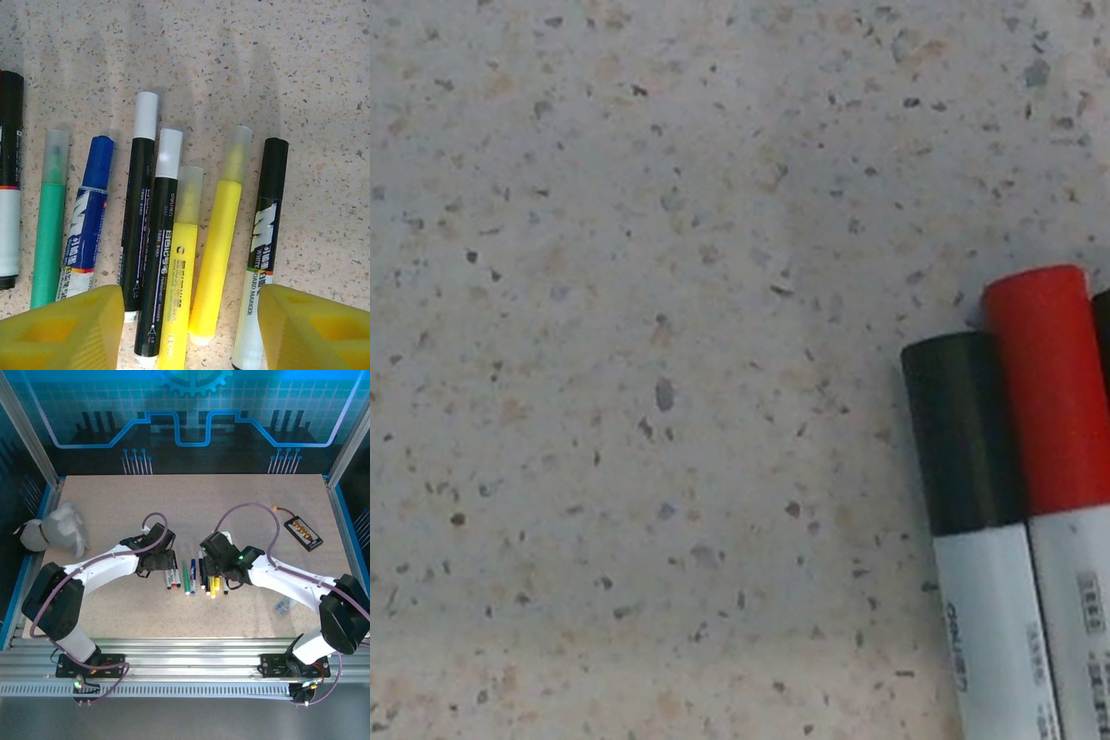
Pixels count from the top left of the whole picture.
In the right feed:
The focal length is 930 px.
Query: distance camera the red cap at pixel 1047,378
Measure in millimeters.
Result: It's roughly 144 millimeters from the lens.
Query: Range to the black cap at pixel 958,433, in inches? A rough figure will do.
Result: About 6 inches from the camera.
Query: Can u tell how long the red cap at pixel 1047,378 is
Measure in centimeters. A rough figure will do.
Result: It's 4 centimeters long.
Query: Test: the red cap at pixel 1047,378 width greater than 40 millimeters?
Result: no
